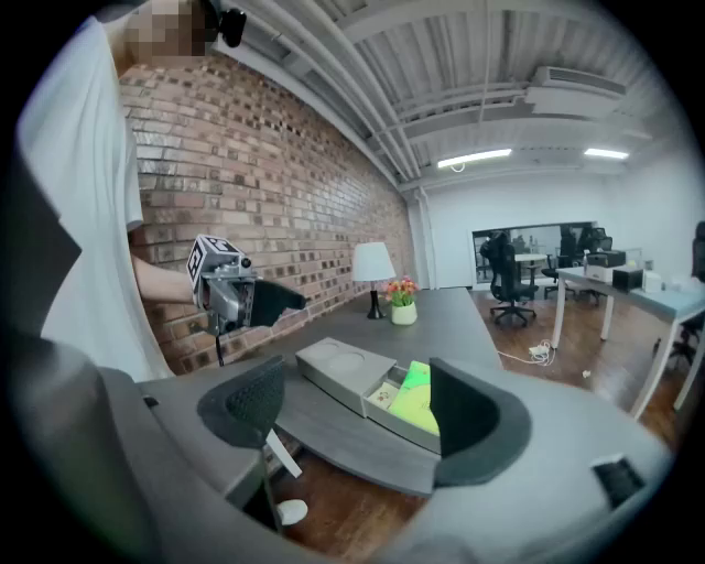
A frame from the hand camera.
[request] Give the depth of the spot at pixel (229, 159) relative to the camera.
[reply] 20 in
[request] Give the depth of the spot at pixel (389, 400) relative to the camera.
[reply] 11 in
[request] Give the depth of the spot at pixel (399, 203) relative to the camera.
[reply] 127 in
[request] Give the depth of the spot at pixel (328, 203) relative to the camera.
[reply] 44 in
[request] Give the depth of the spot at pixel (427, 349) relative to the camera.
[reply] 18 in
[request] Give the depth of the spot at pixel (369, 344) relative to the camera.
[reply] 22 in
